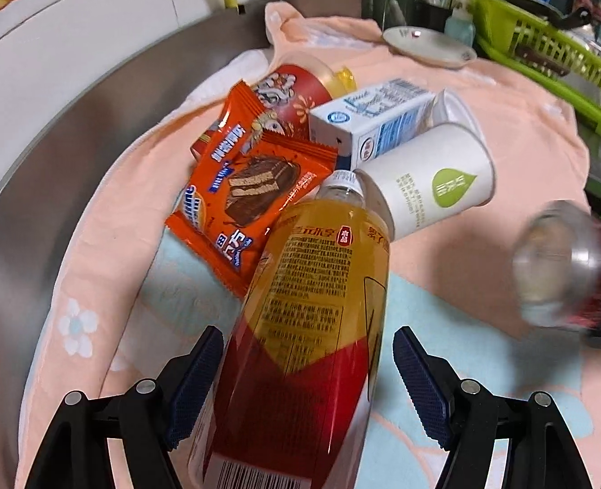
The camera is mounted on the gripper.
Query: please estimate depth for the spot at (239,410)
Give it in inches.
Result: 3.2 in
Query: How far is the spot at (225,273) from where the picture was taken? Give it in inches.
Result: 6.0 in
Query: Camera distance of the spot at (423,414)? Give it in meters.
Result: 0.075 m
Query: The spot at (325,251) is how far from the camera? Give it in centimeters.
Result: 11.5 cm
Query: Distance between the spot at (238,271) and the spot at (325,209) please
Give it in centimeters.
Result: 5.9 cm
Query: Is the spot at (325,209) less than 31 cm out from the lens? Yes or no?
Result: Yes
